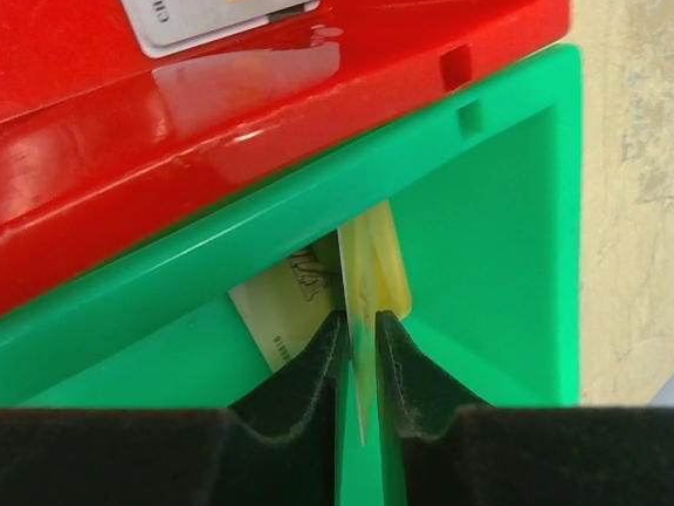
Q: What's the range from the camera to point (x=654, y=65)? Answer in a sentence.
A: The photo places point (x=654, y=65) at a depth of 26.8 centimetres.
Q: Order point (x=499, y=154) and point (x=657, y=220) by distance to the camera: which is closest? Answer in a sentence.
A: Between point (x=499, y=154) and point (x=657, y=220), the one closer to the camera is point (x=499, y=154).
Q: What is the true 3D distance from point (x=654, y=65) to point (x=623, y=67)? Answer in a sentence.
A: A straight line from point (x=654, y=65) to point (x=623, y=67) would be 3.2 centimetres long.
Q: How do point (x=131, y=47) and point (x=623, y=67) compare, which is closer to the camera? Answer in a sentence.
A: Of the two, point (x=131, y=47) and point (x=623, y=67), the one nearest the camera is point (x=131, y=47).
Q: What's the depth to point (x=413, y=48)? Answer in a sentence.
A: The depth of point (x=413, y=48) is 9.0 centimetres.
